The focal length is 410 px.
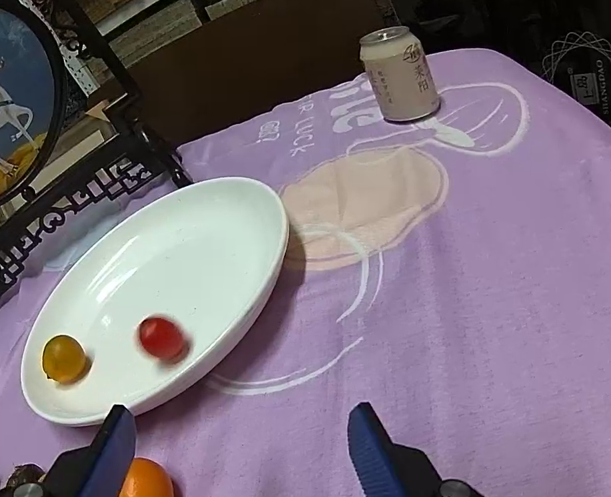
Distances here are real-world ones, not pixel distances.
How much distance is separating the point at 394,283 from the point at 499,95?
0.265 m

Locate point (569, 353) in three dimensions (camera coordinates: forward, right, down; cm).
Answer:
(16.3, 12.9, 4.4)

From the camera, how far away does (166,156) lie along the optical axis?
1.598 ft

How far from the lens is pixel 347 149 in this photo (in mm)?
400

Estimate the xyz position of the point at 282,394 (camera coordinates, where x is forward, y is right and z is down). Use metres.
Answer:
(0.214, -0.011, 0.079)

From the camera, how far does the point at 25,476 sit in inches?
7.82

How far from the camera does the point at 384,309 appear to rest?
0.231 meters

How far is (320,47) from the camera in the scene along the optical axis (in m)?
1.004

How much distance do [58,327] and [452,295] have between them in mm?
335

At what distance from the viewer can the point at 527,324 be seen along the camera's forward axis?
7.28 inches

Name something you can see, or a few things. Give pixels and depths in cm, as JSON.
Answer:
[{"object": "drink can", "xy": [398, 75], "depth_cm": 36.8}, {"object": "yellow-orange tomato", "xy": [64, 359], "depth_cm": 26.4}, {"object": "white oval plate", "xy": [224, 219], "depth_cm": 36.3}]

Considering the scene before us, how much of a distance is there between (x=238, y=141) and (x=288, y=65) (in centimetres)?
62.0

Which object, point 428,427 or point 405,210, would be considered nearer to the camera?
point 428,427

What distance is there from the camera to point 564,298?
0.185 meters

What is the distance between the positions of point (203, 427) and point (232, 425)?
20mm

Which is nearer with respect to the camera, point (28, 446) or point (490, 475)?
point (490, 475)

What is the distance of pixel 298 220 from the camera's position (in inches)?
13.23
